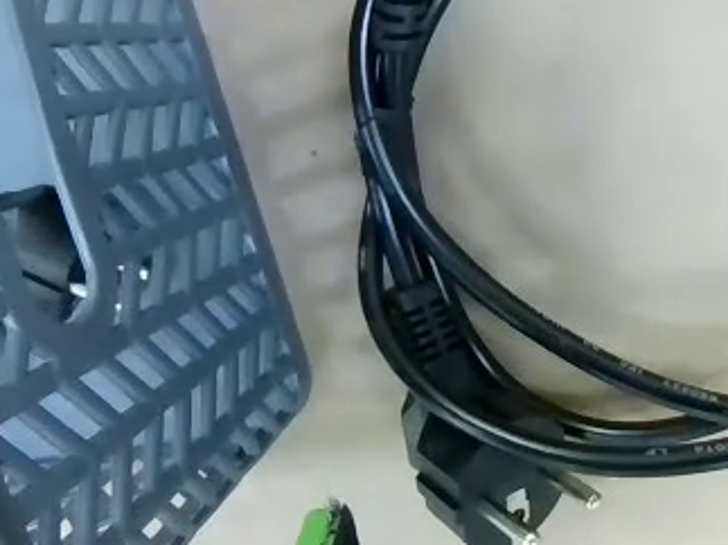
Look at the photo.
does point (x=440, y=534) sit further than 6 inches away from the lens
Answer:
Yes.
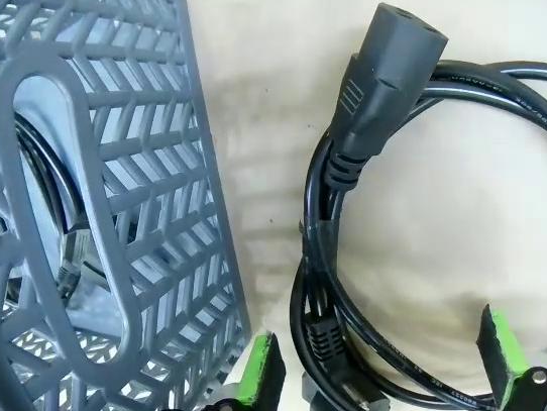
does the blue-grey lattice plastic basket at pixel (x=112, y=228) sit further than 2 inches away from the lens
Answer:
Yes.
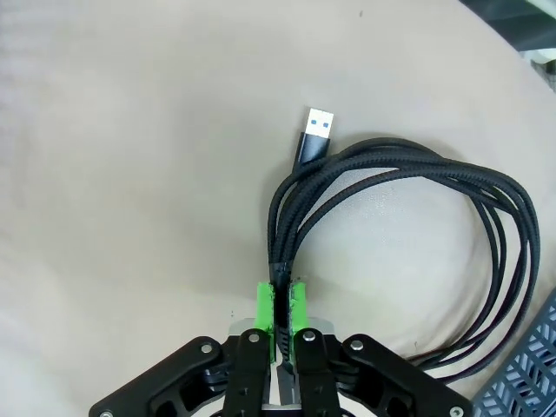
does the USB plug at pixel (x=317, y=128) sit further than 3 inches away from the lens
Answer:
Yes.
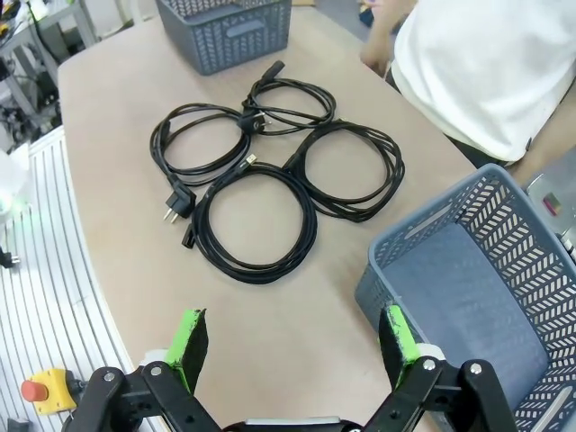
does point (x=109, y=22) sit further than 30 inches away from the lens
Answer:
Yes.
